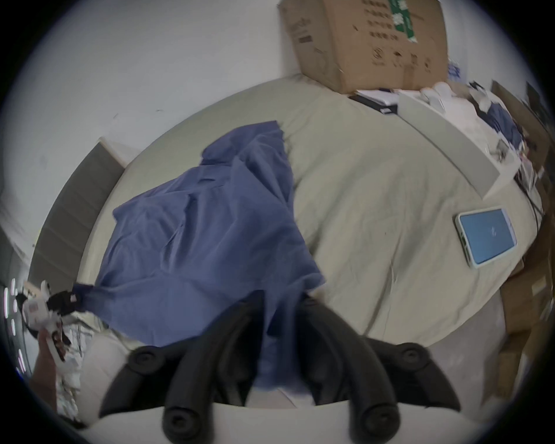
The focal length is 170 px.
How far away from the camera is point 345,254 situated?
6.35 inches

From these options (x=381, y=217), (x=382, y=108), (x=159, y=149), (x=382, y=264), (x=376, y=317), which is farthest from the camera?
(x=159, y=149)

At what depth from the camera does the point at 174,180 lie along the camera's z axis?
34.5 centimetres

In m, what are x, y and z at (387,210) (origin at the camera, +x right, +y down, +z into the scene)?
(0.132, -0.014, 0.171)

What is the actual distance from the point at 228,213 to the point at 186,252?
0.085 meters

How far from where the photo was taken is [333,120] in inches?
12.04

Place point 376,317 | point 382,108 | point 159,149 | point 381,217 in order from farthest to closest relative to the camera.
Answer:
point 159,149 > point 382,108 > point 381,217 > point 376,317

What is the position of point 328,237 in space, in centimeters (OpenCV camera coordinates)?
(5.6, 1.7, 17.7)

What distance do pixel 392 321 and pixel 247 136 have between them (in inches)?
14.85

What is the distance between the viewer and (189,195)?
0.917ft

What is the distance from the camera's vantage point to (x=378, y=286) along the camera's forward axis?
0.133 meters

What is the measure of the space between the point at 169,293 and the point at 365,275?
246mm

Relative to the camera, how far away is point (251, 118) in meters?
0.426

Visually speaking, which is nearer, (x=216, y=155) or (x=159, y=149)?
(x=216, y=155)

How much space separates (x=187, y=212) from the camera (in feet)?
0.846

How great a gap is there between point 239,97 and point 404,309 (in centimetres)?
95.7

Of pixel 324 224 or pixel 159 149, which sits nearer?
pixel 324 224

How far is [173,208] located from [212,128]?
361 mm

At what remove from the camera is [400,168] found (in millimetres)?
196

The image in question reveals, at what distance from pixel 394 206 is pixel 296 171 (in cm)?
15.0

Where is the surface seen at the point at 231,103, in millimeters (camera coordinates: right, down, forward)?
(-218, -568, 644)

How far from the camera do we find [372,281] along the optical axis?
5.44 inches

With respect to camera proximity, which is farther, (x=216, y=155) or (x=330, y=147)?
(x=216, y=155)
